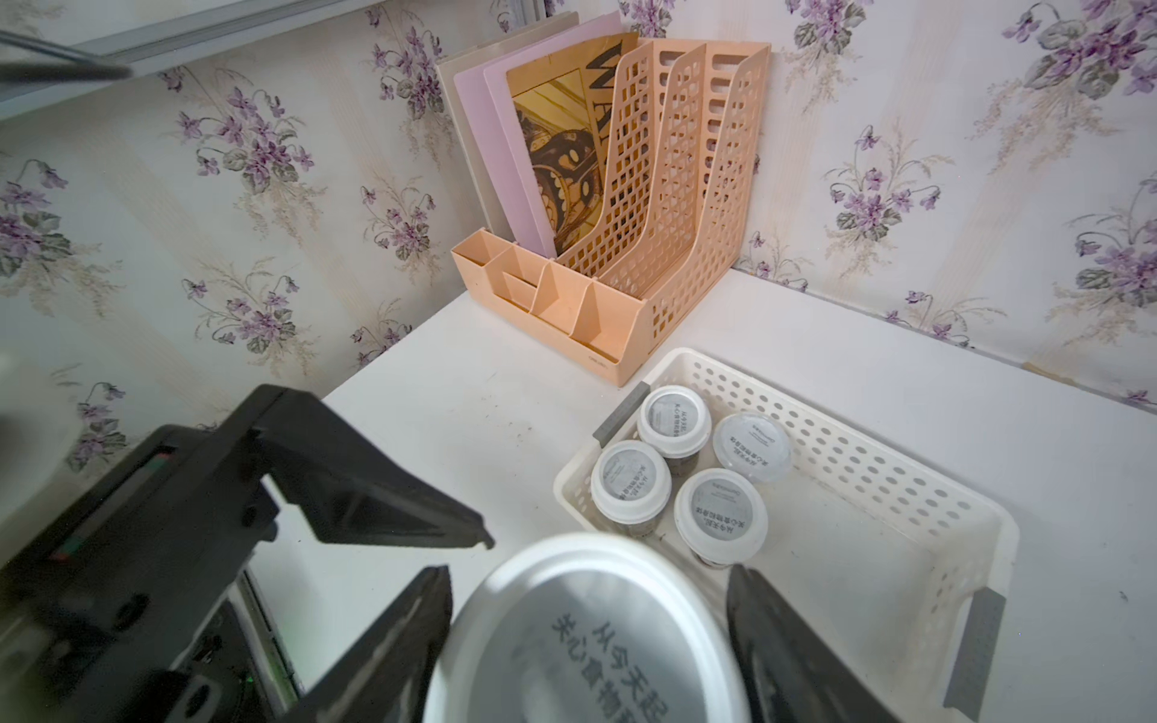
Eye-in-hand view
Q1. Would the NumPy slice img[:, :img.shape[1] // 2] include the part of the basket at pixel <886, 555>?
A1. No

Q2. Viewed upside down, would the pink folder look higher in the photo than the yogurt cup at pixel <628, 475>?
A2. No

